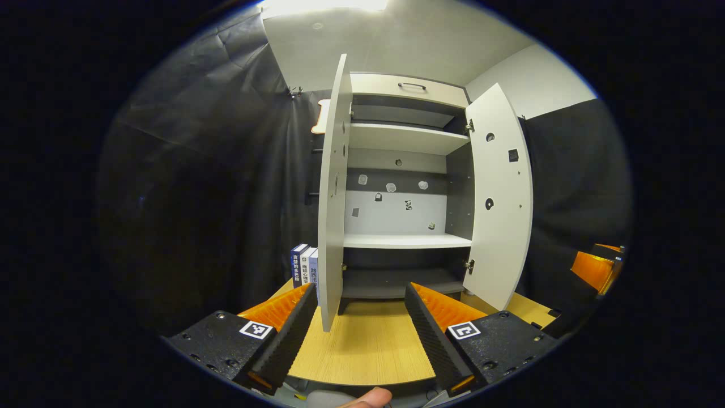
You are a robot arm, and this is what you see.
- distance camera the spot at (443, 316)
Use mm. No need to be exact.
= 91
- how far behind the spot at (489, 113), depth-wise, is the spot at (401, 162), in mm? No need to be exact.
= 386
- The spot at (301, 155) further away than the spot at (416, 198)?
= Yes
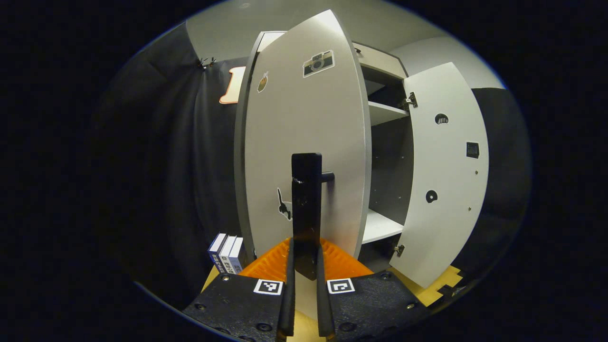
- distance camera the spot at (211, 156)
Use mm. No need to be exact.
= 570
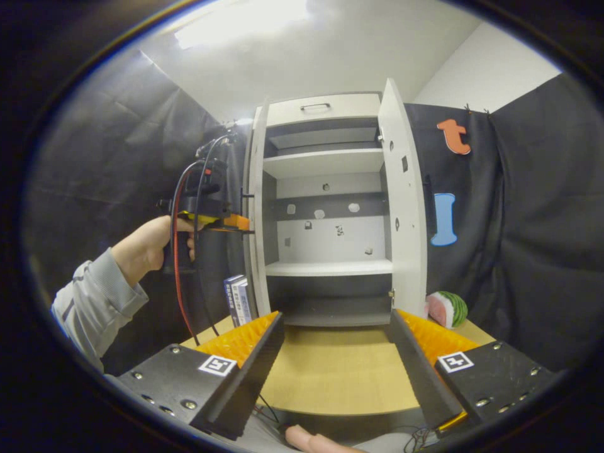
- distance camera the spot at (306, 201)
Use mm. No need to be exact.
= 980
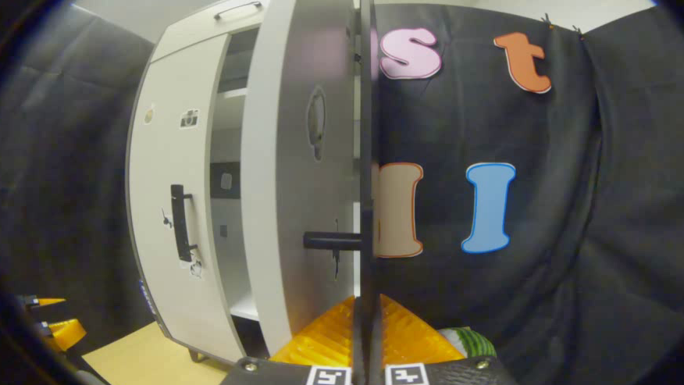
- distance camera the spot at (384, 165)
Use mm. No need to be exact.
= 700
